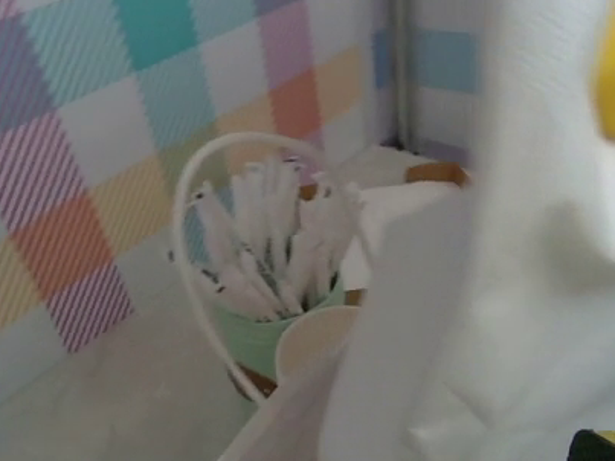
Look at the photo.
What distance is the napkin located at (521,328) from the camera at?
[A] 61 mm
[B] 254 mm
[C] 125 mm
C
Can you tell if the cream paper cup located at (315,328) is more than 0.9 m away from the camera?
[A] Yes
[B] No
B
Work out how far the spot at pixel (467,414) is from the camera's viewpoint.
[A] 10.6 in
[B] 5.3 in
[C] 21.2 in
B
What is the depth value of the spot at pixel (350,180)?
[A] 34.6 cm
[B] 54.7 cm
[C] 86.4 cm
C
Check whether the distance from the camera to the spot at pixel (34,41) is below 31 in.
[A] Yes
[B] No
A
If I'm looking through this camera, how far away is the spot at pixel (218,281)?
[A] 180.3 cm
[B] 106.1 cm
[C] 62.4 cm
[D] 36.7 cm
D
